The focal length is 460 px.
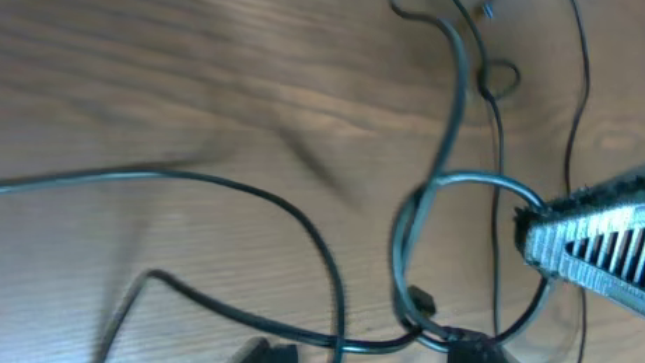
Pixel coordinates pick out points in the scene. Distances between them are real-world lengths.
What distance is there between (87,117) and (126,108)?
0.02m

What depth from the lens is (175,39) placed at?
0.29m

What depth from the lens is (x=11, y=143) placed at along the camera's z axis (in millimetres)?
242

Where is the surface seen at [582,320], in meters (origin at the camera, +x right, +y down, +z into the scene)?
(0.312, 0.166, 0.505)

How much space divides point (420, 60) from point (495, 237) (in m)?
0.18

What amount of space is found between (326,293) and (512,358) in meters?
0.24

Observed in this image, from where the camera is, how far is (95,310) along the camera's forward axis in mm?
253

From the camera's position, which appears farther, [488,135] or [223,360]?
[488,135]

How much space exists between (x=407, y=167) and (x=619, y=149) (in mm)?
392

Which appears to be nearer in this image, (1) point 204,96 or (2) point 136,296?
(2) point 136,296

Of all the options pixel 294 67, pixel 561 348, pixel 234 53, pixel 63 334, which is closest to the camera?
pixel 63 334

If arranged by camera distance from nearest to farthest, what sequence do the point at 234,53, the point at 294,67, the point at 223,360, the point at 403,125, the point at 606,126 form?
the point at 223,360 < the point at 234,53 < the point at 294,67 < the point at 403,125 < the point at 606,126

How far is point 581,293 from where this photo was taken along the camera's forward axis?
1.671 ft

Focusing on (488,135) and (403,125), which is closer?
(403,125)

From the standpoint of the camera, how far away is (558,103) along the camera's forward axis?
509 millimetres

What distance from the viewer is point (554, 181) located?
0.49 meters

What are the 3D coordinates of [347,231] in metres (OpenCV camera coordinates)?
(0.020, 0.038, 0.341)

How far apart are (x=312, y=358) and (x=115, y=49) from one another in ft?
0.75

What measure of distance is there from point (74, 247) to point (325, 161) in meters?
0.16

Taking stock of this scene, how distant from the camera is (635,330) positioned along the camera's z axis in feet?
1.89

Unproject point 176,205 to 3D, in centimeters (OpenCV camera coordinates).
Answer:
(-8.5, 1.4, 28.0)

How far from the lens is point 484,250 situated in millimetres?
421

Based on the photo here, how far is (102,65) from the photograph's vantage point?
0.27 metres
